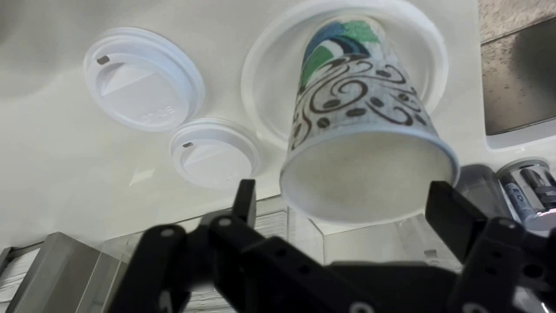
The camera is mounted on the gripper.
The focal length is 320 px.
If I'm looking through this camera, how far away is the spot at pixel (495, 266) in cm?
I'd estimate 8.6 centimeters.

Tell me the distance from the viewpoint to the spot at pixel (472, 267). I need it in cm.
It's 8.5 centimeters away.

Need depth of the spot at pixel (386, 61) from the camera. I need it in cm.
The depth is 16.9 centimeters.

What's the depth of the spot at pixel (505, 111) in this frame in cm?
Roughly 33.0 centimeters.

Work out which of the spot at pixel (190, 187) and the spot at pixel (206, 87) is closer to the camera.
The spot at pixel (206, 87) is nearer.

